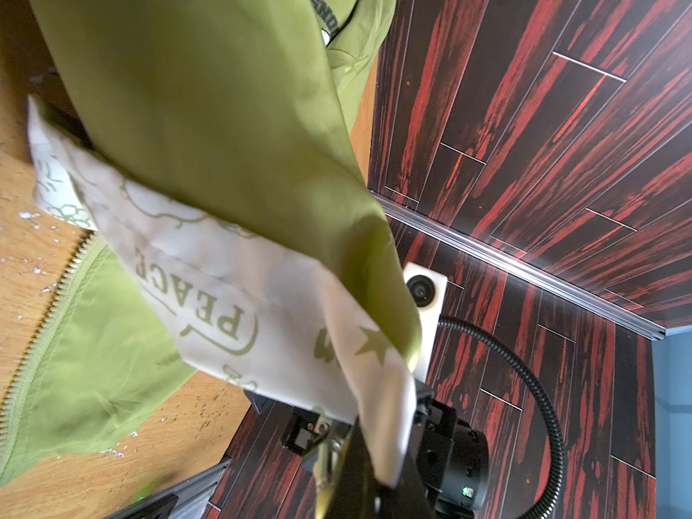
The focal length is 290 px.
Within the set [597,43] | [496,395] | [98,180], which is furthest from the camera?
[496,395]

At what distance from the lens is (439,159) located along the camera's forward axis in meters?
0.670

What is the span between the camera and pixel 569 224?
623 mm

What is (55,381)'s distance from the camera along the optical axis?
0.218 meters

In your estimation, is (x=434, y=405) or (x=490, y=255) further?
(x=490, y=255)

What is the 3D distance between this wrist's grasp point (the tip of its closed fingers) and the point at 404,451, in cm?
2.4

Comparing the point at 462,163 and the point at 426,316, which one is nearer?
the point at 426,316

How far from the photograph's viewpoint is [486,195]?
68.1 cm

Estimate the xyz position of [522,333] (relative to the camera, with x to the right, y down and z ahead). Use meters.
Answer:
(0.491, 0.192, 0.758)

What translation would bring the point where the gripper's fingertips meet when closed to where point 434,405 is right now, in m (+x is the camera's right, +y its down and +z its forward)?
(0.052, 0.040, 0.099)

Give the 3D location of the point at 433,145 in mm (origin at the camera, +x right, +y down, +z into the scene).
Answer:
(202, -240, 649)

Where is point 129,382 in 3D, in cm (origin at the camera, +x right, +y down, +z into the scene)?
(-19.4, 10.5, 28.3)

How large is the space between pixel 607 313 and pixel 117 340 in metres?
1.076

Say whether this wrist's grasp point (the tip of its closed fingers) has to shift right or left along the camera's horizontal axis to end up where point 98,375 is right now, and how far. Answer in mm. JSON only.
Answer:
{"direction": "left", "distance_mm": 201}

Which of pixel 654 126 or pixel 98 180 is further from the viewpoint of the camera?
pixel 654 126

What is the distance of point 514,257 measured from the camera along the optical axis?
813mm

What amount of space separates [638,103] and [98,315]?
2.234 ft

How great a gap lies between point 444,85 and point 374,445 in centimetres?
60.2

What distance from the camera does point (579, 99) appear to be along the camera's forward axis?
430 millimetres

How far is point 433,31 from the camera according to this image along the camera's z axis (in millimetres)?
472

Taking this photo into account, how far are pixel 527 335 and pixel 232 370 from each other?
85.7 centimetres

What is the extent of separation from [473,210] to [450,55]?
1.211 feet

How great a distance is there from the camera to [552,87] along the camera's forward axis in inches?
17.26

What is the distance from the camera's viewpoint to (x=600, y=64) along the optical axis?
385mm

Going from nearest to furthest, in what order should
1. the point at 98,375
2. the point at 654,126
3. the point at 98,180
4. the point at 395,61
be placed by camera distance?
the point at 98,180 → the point at 98,375 → the point at 654,126 → the point at 395,61

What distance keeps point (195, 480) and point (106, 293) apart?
0.446m

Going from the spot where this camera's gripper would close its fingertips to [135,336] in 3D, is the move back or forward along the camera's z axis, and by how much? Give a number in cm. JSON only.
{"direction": "forward", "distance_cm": 17.5}
